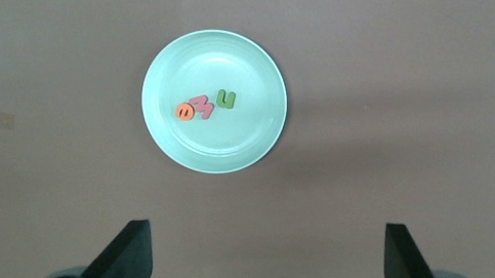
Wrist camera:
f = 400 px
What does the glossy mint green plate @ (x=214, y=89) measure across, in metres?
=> 0.198 m.
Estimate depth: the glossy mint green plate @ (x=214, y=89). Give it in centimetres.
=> 55.8 cm.
